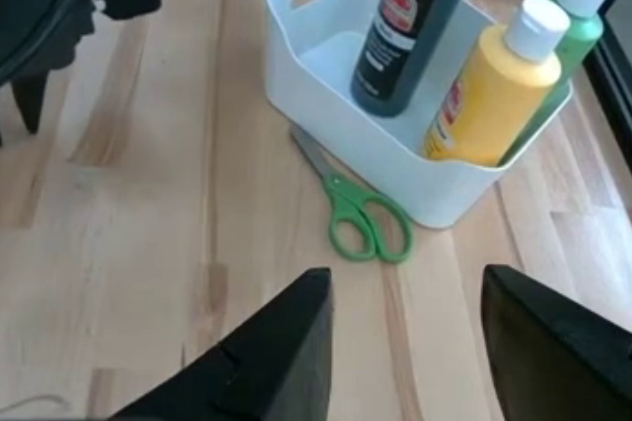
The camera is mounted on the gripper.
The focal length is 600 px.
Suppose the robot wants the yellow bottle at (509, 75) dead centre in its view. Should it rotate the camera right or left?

Right

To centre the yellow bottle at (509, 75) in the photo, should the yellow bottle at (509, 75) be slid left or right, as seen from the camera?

Left

